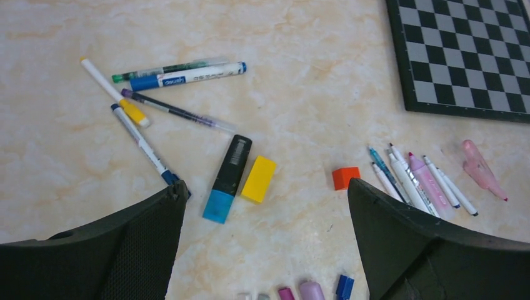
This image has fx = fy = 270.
How far forward along the gripper's axis does the pink highlighter pen at <418, 168> sit relative to the gripper's fingertips? Around 5.5 inches to go.
lateral offset of the pink highlighter pen at <418, 168> from the gripper fingers? Roughly 8.2 inches right.
